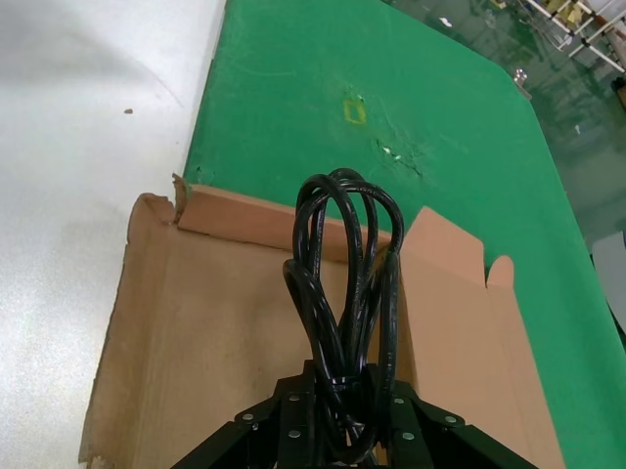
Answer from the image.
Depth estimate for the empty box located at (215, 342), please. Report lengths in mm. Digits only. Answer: 275
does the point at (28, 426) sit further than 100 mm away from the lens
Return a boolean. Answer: True
